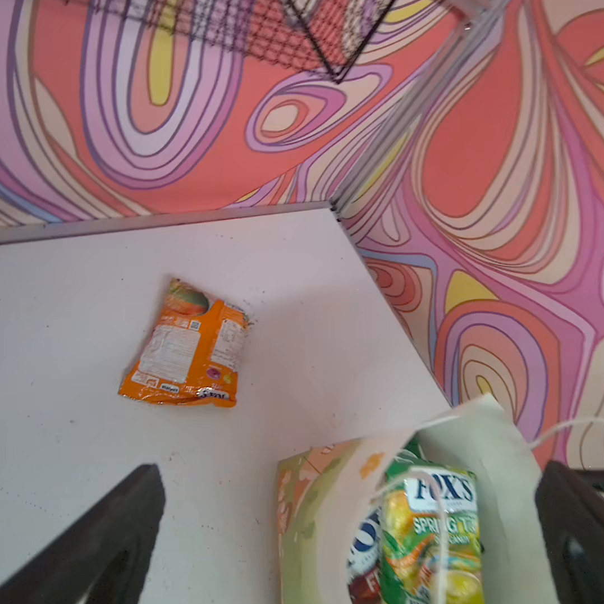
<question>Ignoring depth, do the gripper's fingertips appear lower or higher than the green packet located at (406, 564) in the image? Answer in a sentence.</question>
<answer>The gripper's fingertips are higher in the image.</answer>
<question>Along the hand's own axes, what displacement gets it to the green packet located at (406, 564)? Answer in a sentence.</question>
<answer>In the end effector's own frame, reaching the green packet located at (406, 564) takes a move of 5.2 centimeters right, 24.2 centimeters down and 11.1 centimeters forward.</answer>
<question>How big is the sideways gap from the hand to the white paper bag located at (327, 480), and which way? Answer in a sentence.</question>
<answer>Laterally, the white paper bag lies away from the gripper tips by 1.2 centimeters left.</answer>
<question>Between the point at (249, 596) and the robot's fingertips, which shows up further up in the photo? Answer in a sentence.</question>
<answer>In the photo, the robot's fingertips appear further up.</answer>
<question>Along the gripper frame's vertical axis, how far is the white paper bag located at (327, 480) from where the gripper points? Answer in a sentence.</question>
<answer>The up/down offset of the white paper bag located at (327, 480) from the tool axis, in gripper coordinates, is 21.7 centimeters down.</answer>
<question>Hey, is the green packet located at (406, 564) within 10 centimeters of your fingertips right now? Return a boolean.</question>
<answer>False</answer>
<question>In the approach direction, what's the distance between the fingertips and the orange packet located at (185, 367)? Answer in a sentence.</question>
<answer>The forward offset of the orange packet located at (185, 367) from the gripper's fingertips along the tool axis is 31.0 centimeters.</answer>
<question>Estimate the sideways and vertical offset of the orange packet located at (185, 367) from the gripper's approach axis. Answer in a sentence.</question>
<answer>To center the orange packet located at (185, 367) on the tool axis, the gripper moves 19.2 centimeters left and 21.9 centimeters down.</answer>
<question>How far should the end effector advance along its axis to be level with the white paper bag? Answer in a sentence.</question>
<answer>The along-axis distance from the fingertips to the white paper bag works out to 16.2 centimeters.</answer>
